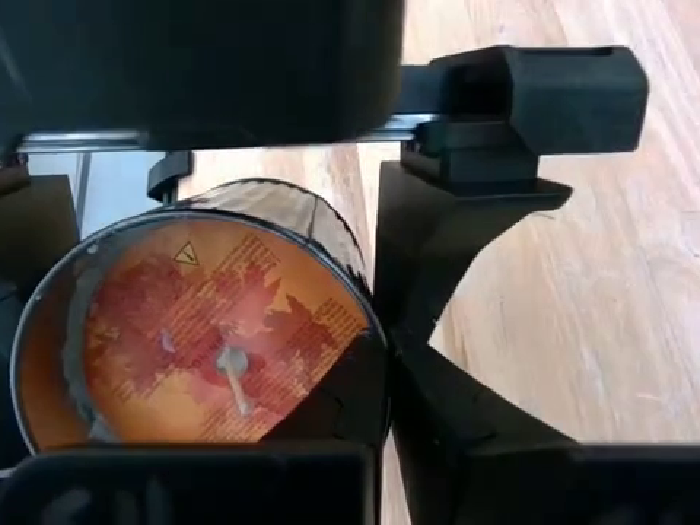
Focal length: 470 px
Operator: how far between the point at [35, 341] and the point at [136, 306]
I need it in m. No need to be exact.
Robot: 0.02 m
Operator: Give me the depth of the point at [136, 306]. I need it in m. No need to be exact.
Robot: 0.11 m
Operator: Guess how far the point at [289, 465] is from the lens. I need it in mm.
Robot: 33 mm
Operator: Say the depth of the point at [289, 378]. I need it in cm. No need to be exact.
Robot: 12 cm
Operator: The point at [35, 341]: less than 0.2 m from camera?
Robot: yes
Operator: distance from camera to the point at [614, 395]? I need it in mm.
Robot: 216 mm
